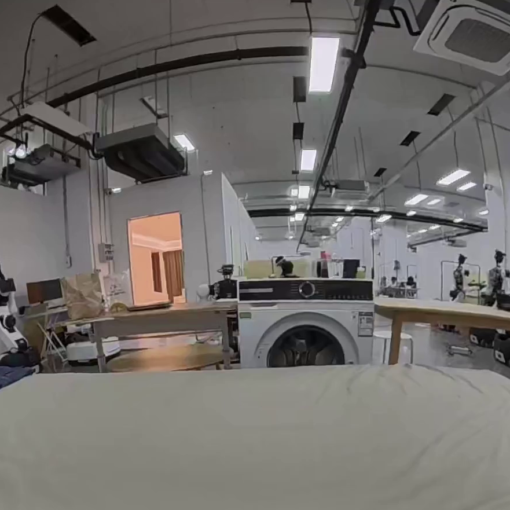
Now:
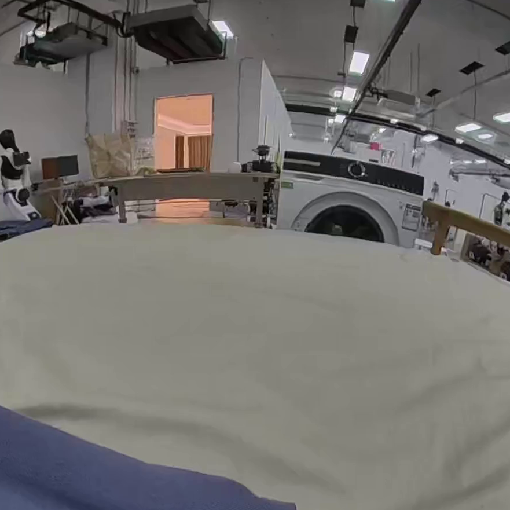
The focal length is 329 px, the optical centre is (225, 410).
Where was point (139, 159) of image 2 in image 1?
[111, 295]
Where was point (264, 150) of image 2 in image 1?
[228, 270]
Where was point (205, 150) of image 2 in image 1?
[179, 265]
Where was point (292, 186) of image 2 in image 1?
[250, 315]
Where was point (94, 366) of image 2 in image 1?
out of view
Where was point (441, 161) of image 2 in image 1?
[398, 237]
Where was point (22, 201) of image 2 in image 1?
[10, 327]
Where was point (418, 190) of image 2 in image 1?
[368, 295]
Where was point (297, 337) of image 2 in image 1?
out of view
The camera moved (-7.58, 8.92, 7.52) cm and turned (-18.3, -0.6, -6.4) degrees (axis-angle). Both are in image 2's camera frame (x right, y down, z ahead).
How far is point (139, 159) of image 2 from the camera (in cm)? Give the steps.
Same point in image 1: (111, 295)
Lens distortion: too large to triangulate
Depth by eye: about 143.1 cm
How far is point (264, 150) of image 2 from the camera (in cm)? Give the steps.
Same point in image 1: (228, 270)
Lens distortion: too large to triangulate
Depth by eye: about 207.6 cm
